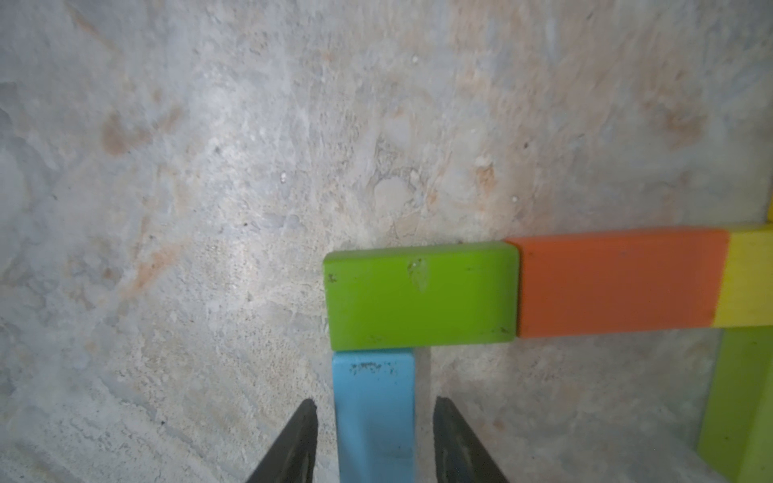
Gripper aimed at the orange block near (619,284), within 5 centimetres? nope
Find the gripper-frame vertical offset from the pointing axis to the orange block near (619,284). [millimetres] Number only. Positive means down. -43
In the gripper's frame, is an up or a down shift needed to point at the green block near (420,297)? up
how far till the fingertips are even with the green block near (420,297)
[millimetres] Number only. 9
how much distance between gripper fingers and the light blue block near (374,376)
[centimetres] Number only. 1.3
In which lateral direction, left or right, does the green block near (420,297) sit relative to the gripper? right
